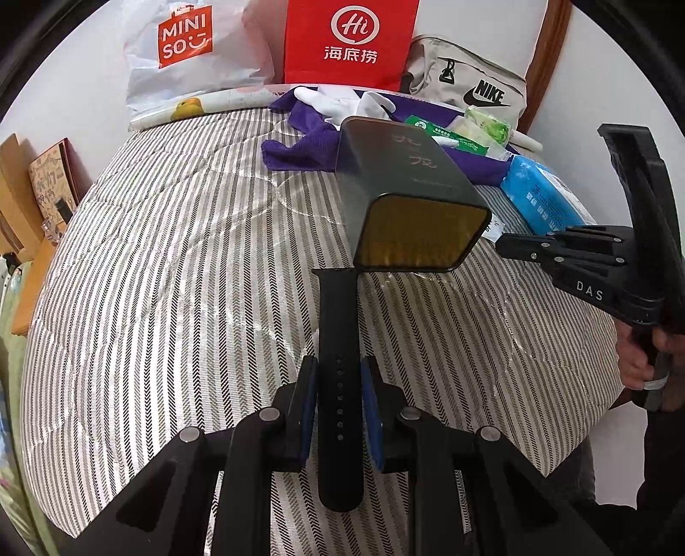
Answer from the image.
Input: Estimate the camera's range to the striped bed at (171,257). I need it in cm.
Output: 15.9 centimetres
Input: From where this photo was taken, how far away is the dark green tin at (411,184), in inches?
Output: 5.0 inches
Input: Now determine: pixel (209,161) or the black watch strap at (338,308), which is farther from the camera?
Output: pixel (209,161)
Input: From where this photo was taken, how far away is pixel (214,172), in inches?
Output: 8.5 inches
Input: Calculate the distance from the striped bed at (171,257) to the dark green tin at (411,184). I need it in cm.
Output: 16.3 centimetres
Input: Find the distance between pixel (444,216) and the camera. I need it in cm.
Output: 13.5 centimetres
